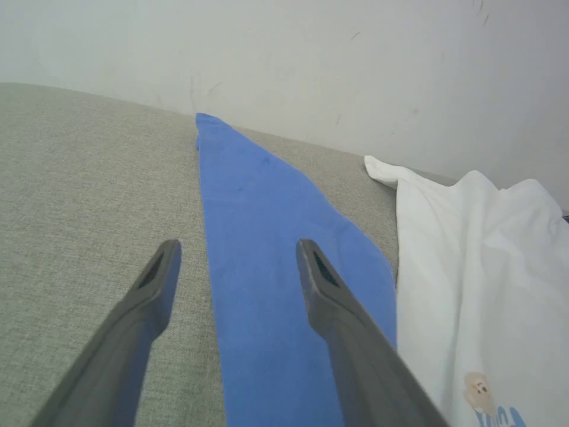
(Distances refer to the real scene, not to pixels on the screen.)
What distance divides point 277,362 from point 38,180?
8.20 inches

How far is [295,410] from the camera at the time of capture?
13.6 centimetres

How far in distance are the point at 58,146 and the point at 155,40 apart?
0.988ft

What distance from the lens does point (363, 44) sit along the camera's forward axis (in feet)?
1.46

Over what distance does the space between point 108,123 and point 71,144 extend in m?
0.06

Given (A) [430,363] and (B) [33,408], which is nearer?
(B) [33,408]

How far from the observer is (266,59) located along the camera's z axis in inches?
18.05

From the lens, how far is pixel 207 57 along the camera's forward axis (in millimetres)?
455

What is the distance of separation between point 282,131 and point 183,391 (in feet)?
1.57

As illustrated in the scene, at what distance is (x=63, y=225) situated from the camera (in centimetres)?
17.2

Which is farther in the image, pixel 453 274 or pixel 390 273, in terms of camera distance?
pixel 453 274

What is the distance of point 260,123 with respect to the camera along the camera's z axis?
534mm

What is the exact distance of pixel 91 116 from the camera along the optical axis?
28.8cm

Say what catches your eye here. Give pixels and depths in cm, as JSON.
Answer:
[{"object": "pale wall", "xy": [287, 60], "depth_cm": 45.9}, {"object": "sleeve", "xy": [262, 237], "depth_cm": 20.4}]

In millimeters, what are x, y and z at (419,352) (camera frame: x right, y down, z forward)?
(76, 79, 175)

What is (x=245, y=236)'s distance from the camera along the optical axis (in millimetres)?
202

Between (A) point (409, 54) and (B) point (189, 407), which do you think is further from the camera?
(A) point (409, 54)

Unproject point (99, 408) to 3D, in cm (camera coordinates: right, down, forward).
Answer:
(-3.3, 3.5, 4.9)
